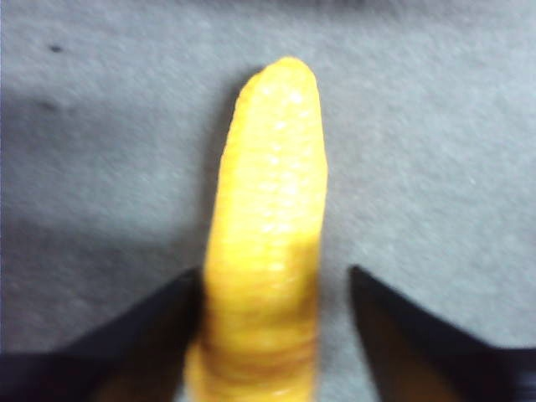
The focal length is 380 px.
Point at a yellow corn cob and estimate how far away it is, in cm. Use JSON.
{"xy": [252, 353], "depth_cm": 11.0}
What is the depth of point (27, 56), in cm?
15.8
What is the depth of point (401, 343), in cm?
9.1
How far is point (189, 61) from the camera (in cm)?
16.0
